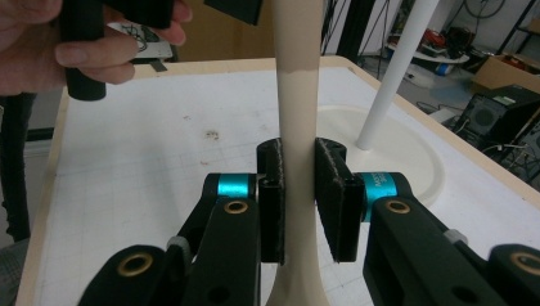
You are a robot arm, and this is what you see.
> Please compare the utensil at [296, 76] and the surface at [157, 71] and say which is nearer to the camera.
the utensil at [296, 76]
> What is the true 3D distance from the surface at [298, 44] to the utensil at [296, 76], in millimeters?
10 millimeters
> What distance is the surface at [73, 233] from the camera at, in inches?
9.3 inches
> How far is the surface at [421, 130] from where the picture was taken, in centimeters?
44.1 centimeters
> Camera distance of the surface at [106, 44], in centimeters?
18.9 centimeters
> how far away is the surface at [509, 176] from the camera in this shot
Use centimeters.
37.6 centimeters
